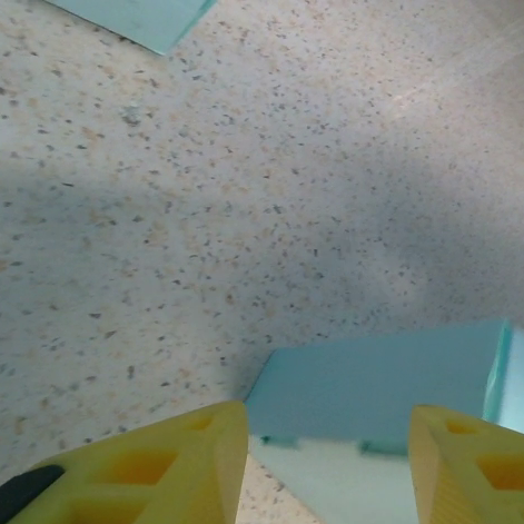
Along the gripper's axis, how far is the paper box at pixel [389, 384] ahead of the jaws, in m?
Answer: Approximately 0.029 metres.
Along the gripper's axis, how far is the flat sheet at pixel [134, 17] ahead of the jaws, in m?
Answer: Approximately 0.111 metres.
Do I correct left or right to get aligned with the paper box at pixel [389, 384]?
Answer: That's right.
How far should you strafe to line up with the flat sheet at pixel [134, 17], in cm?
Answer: That's 7.2 centimetres to the left.
